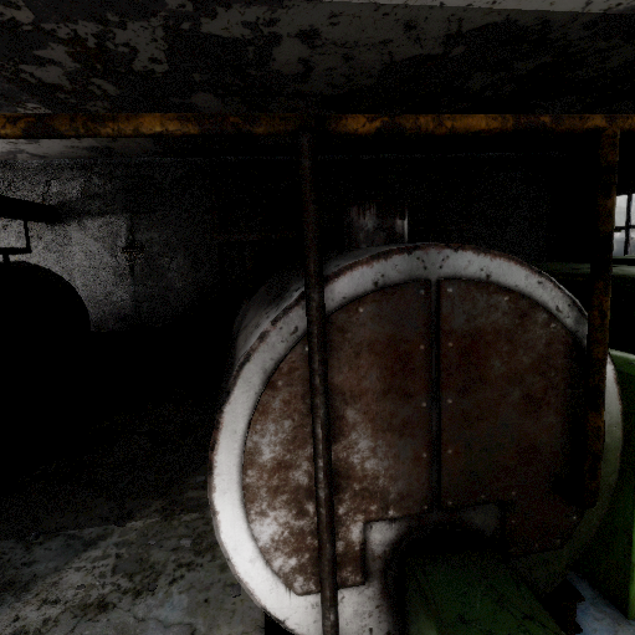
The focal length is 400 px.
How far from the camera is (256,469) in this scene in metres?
3.07

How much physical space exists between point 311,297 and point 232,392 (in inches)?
41.4

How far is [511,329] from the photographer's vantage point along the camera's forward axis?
3.24m

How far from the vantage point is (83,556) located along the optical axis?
5161 mm

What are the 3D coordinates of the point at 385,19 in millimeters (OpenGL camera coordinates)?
(978, 4262, -5496)

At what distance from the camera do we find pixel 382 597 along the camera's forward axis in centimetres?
351

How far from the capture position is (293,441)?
10.1ft

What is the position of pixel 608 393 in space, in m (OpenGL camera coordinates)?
(2.55, -0.66, -3.55)

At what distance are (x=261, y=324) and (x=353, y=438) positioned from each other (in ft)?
3.75

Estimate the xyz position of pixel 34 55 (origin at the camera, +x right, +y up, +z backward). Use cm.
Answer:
(-442, 409, -596)

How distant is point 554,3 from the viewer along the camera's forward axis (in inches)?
210

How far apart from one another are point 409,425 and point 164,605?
348 cm

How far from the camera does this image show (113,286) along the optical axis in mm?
13556

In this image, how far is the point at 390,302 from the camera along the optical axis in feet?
9.92

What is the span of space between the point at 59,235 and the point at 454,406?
14.2m

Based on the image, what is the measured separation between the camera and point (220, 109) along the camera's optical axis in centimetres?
881

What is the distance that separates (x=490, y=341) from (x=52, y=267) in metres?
14.4

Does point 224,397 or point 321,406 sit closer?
point 321,406

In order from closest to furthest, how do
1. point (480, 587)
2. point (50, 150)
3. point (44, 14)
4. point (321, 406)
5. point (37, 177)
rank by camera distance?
point (321, 406) → point (480, 587) → point (44, 14) → point (50, 150) → point (37, 177)

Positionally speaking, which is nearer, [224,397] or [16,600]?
[224,397]

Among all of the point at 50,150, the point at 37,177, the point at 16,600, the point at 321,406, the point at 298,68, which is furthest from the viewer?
the point at 37,177

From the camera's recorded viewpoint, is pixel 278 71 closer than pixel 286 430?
No

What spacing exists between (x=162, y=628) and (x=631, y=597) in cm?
464
